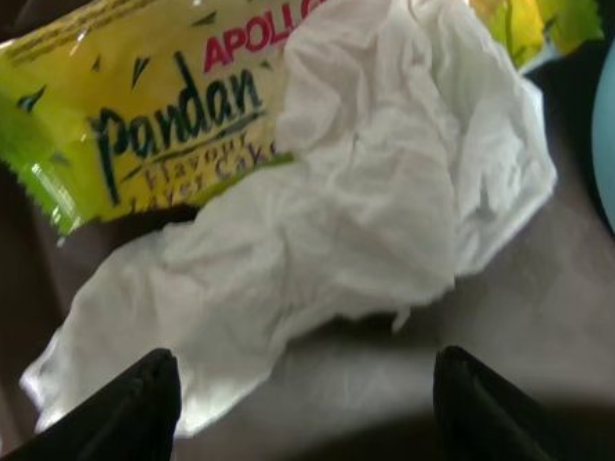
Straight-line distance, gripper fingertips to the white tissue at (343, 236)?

0.031 m

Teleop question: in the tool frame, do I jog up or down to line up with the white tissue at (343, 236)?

up

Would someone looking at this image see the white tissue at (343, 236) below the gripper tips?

no

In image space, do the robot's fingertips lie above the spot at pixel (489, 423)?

yes

